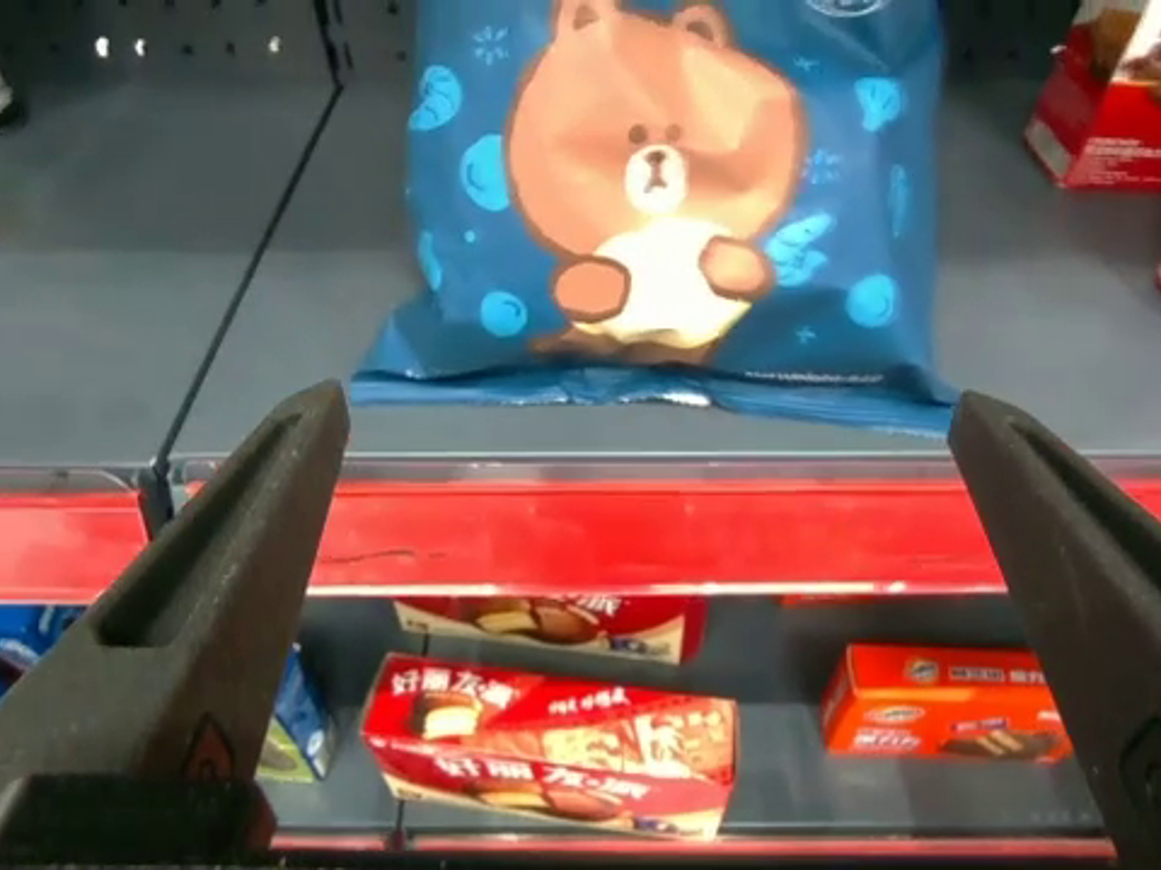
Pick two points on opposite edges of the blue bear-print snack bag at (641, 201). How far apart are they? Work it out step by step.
Actual size ~ 14.6 cm
Endpoints: (408, 189), (932, 216)
Size in the image = sqrt((932 - 408)**2 + (216 - 189)**2) = 525 px
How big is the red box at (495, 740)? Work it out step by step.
Actual size ~ 22.0 cm
Endpoints: (362, 722), (734, 773)
Size in the image = sqrt((734 - 362)**2 + (773 - 722)**2) = 375 px
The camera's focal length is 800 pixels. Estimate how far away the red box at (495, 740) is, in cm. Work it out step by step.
Depth = focal length * actual size / size in the image = 800 * 22.0 / 375 = 46.9 cm
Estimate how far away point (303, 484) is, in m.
0.10
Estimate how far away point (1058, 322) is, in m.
0.28
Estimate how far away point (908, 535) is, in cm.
23.1
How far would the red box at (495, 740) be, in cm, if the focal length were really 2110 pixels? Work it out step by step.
Depth = focal length * actual size / size in the image = 2110 * 22.0 / 375 = 123.8 cm
